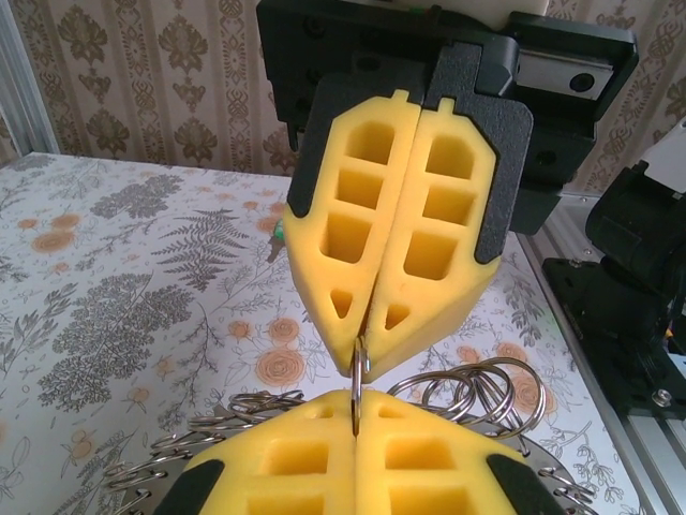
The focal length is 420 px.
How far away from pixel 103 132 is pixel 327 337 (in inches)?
28.31

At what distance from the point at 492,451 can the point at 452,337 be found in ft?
1.069

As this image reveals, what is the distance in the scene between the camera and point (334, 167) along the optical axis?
99mm

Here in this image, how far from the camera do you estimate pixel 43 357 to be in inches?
12.88

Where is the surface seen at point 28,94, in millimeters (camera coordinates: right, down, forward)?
(-478, -245, 620)

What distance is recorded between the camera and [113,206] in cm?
51.7

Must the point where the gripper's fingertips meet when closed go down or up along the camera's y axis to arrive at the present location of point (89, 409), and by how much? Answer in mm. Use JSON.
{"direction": "down", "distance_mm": 73}

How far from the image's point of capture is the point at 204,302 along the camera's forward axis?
39.2 centimetres

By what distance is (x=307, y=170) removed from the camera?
0.100 m

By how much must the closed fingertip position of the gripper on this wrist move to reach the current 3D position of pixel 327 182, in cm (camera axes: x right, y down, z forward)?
(-0.6, -5.2, 0.5)

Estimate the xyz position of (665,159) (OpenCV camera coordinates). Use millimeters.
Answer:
(238, -74, 309)

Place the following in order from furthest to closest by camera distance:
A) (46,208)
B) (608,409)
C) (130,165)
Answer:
(130,165), (46,208), (608,409)

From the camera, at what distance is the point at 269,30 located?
11.7cm

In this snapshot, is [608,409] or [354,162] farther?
[608,409]

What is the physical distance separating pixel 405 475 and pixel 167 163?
0.719 m

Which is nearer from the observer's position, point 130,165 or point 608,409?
point 608,409

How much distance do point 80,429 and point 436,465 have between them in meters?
0.300

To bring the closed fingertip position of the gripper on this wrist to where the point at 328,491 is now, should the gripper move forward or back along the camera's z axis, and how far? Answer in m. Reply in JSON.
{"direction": "back", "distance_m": 0.037}

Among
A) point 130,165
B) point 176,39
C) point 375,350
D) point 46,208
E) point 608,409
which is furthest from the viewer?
point 130,165

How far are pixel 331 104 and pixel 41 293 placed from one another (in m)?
0.404

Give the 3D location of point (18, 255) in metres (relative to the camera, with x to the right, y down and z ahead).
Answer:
(-0.338, -0.002, 0.426)

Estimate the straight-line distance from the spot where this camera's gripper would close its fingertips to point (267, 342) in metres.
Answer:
0.277

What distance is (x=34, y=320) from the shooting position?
0.358 m

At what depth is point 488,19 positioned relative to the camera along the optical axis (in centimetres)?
12.2

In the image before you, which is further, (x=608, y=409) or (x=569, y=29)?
(x=608, y=409)

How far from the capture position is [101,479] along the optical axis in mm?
258

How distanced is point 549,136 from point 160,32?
1.997ft
